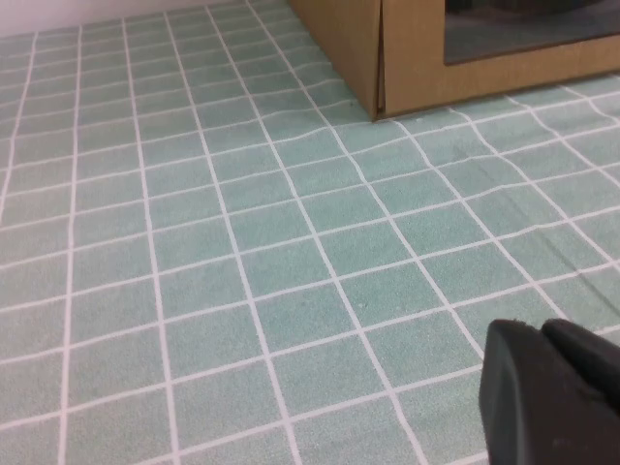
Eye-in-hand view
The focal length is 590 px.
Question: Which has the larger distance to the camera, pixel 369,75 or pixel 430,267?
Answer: Pixel 369,75.

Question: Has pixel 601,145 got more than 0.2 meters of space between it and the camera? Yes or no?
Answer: Yes.

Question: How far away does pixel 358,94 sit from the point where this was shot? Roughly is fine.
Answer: About 0.47 meters.

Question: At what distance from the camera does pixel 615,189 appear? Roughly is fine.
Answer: About 0.37 meters.

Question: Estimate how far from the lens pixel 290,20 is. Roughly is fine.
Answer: About 0.64 meters.

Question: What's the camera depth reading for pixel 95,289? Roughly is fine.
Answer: About 0.33 meters.

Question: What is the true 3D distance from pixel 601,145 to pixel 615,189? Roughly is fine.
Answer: About 0.05 meters.

